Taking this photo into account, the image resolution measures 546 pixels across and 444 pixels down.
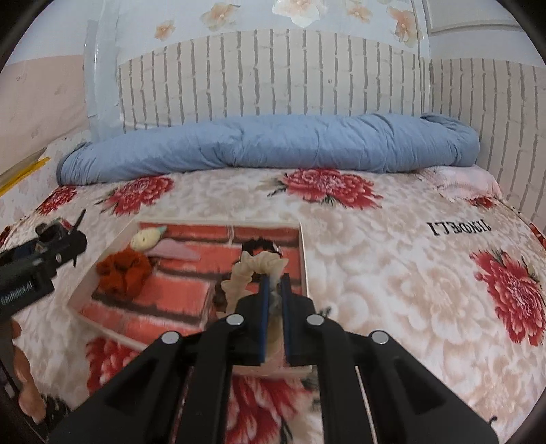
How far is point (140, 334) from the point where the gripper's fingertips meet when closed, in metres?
0.20

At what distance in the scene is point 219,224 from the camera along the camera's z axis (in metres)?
0.36

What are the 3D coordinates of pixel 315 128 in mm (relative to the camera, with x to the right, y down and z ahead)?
(142, -331, 665)

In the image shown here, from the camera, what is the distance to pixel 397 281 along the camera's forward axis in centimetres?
25.8

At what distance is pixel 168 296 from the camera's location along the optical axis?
0.819ft

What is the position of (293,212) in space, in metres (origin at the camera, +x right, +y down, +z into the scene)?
(0.040, -0.023, 0.422)

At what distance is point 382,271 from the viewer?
0.28 metres

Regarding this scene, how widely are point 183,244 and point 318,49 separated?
1062 mm

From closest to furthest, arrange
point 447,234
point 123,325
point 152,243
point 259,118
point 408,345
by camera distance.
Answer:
point 408,345
point 123,325
point 152,243
point 447,234
point 259,118

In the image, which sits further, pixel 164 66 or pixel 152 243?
pixel 164 66

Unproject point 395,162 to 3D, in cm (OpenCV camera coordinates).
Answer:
(41.8, -21.2, 61.4)

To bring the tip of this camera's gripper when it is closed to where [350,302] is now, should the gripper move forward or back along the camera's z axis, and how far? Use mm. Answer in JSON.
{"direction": "forward", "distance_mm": 115}

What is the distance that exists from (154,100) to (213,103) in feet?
1.17

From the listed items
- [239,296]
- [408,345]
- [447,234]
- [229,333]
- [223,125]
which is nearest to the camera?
[229,333]

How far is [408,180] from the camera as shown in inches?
24.05

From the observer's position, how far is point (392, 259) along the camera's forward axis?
0.970 ft

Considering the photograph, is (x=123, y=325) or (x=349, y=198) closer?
(x=123, y=325)

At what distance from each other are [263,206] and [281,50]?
874 mm

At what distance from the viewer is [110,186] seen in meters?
0.62

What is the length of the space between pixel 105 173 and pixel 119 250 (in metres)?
0.57

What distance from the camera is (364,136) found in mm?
625

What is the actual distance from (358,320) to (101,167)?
0.97 metres

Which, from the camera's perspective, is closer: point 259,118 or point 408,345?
point 408,345

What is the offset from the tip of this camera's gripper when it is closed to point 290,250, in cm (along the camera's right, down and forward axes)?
(2.5, 0.6, 20.6)

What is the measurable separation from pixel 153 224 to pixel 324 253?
1.051 ft

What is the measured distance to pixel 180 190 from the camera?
0.54 metres

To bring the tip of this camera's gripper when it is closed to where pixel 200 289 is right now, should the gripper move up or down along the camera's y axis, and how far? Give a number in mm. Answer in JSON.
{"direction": "down", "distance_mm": 53}
